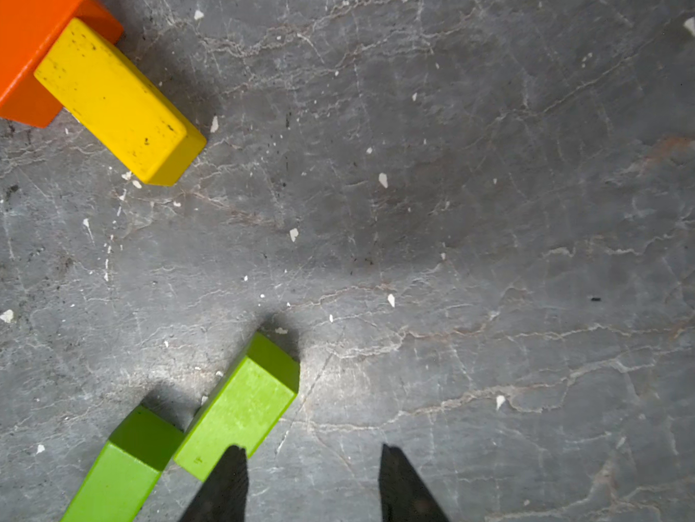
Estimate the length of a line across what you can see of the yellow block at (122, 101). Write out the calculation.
Actual span ≈ 3.0 cm
Endpoints: (92, 132), (145, 78)
Span in pixels = √((145 − 92)² + (132 − 78)²) = 76 px
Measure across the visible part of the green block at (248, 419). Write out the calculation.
Actual span ≈ 3.0 cm
Endpoints: (213, 394), (268, 434)
Span in pixels = √((268 − 213)² + (434 − 394)²) = 68 px
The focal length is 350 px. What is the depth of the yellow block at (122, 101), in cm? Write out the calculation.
Distance = focal length × actual span / span in pixels = 350 × 3.0 / 76 = 13.8 cm
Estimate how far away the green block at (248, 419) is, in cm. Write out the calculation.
Distance = focal length × actual span / span in pixels = 350 × 3.0 / 68 = 15.4 cm
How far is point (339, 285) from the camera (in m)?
0.180
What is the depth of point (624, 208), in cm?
17.4
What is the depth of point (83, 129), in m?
0.169
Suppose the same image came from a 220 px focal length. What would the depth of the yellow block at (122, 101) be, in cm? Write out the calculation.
Distance = focal length × actual span / span in pixels = 220 × 3.0 / 76 = 8.7 cm
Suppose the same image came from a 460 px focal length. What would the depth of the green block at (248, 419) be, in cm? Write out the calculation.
Distance = focal length × actual span / span in pixels = 460 × 3.0 / 68 = 20.3 cm
